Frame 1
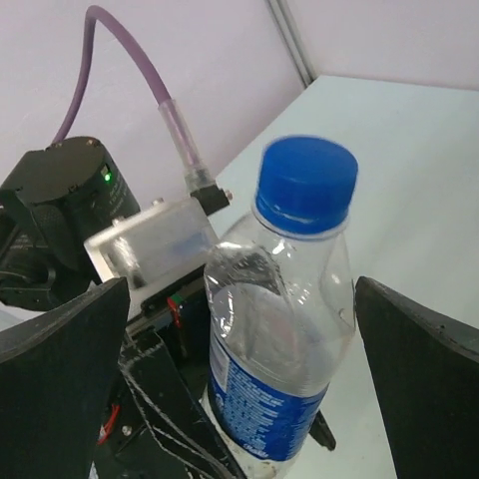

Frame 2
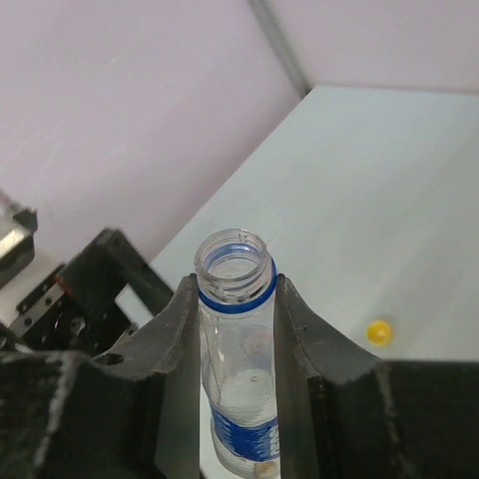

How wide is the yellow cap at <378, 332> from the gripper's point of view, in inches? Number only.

1.2

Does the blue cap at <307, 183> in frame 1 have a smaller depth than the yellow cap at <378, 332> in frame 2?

Yes

